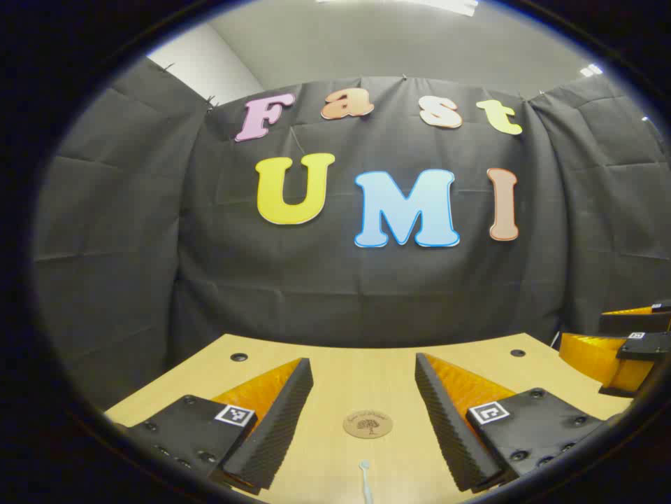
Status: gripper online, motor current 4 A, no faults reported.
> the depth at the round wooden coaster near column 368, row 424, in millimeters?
297 mm
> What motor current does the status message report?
The reported motor current is 4 A.
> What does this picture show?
A fisheye view past a gripper's two fingers shows a table with a round tan disc on it, in front of a black curtain hung with colourful letters.
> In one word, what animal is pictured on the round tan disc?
Tree
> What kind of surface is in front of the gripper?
A light wooden tabletop
